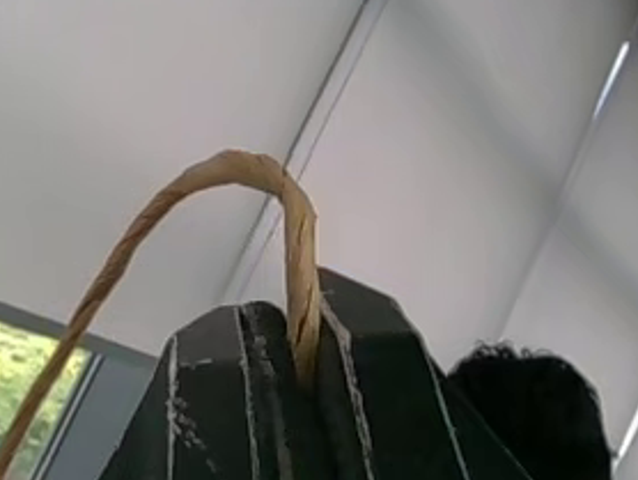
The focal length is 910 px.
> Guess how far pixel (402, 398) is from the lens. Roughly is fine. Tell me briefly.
Somewhere near 7 cm.
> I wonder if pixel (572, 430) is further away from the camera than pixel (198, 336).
Yes.
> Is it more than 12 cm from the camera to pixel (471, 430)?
No.
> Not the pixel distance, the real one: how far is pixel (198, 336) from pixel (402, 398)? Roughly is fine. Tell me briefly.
My estimate is 2 cm.
